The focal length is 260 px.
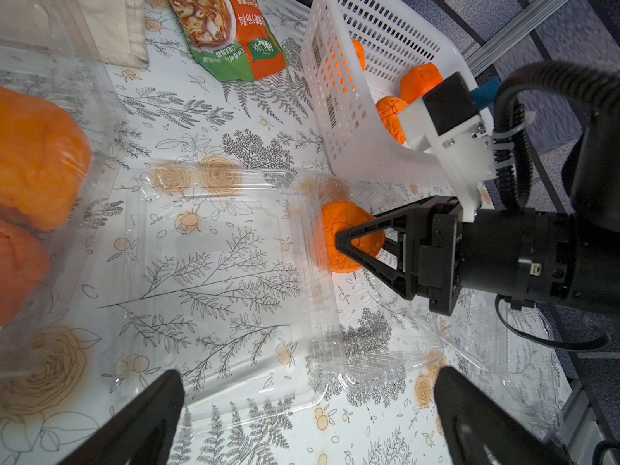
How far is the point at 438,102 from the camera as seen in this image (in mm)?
162

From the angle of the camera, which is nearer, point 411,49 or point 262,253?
point 262,253

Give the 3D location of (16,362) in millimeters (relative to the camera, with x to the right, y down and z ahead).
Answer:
(-158, 65, 138)

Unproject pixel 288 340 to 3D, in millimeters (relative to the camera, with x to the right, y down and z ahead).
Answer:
(-18, 88, 228)

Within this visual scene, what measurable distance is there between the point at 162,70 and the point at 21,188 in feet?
0.61

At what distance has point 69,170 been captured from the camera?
12.8 cm

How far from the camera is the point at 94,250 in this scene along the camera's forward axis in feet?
0.57

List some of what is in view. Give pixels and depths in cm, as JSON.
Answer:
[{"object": "closed container", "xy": [63, 133], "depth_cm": 12.7}]

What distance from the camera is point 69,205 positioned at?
0.444 ft

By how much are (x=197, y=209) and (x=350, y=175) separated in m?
0.18

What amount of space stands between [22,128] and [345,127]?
0.792 ft

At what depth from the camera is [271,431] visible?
0.646 ft

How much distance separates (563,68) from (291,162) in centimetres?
23.6

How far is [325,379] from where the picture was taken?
23.5 centimetres

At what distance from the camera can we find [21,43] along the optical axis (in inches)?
7.36

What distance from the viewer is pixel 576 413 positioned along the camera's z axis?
1.600 feet

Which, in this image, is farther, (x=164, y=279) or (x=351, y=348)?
(x=351, y=348)

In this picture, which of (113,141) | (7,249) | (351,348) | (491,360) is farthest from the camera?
(491,360)
